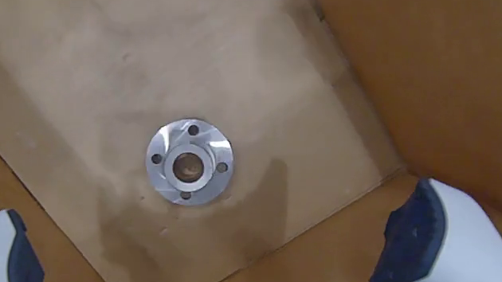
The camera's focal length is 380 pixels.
Jaw opening for the round metal flange seen at x=188, y=159 in mm? Roughly is fine.
54

Depth reading at the round metal flange seen at x=188, y=159 in mm? Roughly is fine.
240

